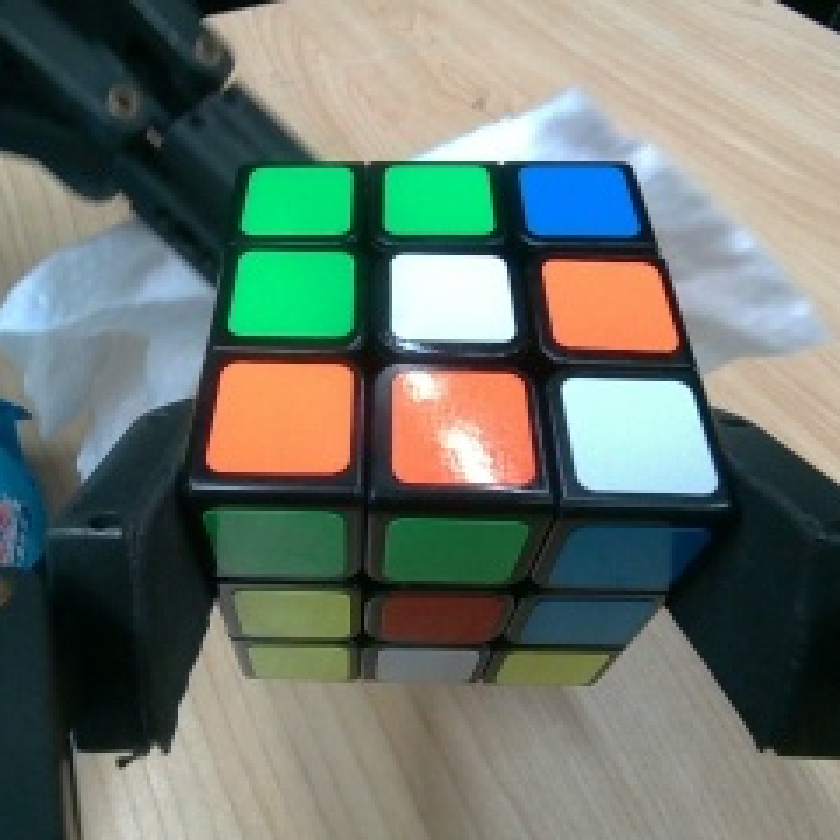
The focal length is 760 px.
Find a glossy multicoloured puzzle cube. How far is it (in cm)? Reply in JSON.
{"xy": [460, 498], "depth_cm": 6.7}
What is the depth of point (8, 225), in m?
0.292
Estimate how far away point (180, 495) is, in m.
0.069
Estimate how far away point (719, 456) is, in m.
0.070
